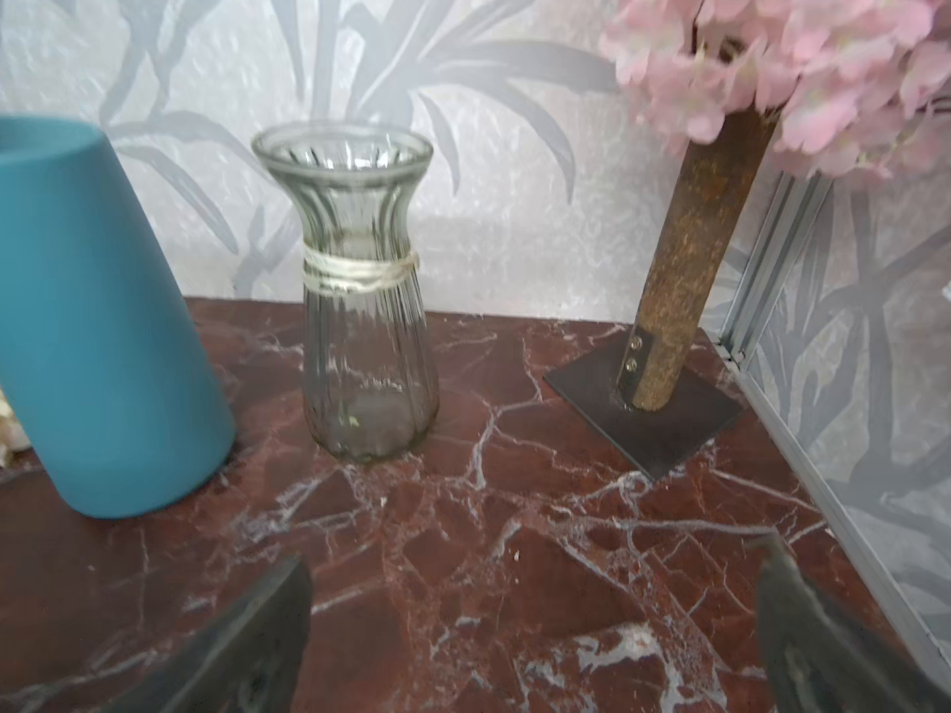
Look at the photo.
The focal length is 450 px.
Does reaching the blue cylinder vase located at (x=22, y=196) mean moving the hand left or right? Left
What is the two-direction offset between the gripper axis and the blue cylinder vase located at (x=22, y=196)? Left: 22.5 cm / up: 4.6 cm
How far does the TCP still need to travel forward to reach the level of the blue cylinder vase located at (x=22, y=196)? 13.4 cm
